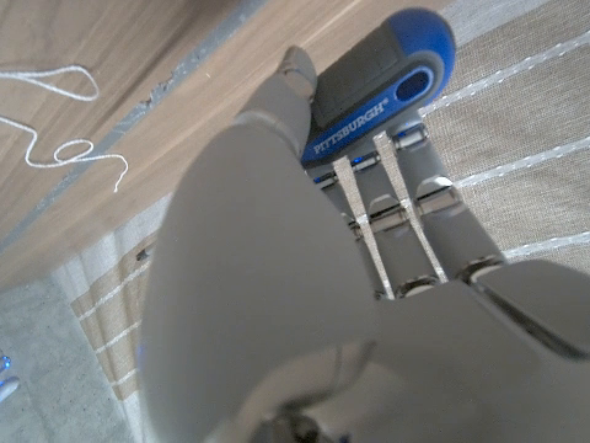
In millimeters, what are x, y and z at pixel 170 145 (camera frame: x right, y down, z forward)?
(-162, -89, 351)

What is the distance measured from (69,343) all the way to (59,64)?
925mm

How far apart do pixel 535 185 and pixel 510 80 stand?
0.127 metres

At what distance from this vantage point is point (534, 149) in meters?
0.362

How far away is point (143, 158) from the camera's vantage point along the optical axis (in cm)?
34.7

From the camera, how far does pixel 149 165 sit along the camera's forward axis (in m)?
0.380

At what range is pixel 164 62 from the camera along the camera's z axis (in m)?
0.205

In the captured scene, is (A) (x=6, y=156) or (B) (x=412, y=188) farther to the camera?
(A) (x=6, y=156)

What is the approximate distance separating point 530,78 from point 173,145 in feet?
1.488

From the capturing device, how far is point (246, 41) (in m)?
0.231

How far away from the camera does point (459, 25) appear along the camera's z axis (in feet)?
1.195

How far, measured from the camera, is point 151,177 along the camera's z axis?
435 mm

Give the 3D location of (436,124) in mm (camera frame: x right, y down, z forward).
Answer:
(197, -123, 392)

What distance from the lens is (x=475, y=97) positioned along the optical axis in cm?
37.3

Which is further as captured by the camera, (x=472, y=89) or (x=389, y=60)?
(x=472, y=89)

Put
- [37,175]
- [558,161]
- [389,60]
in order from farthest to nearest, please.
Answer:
1. [558,161]
2. [37,175]
3. [389,60]

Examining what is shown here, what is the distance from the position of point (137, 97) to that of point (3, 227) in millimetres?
283

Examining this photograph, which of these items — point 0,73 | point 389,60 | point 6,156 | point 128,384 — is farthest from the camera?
point 128,384

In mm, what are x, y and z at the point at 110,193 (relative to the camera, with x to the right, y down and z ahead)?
(-282, -38, 407)

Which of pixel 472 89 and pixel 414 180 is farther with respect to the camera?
pixel 472 89

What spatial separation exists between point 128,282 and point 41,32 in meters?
0.655

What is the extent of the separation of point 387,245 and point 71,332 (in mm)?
1041

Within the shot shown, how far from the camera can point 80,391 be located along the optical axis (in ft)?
2.503
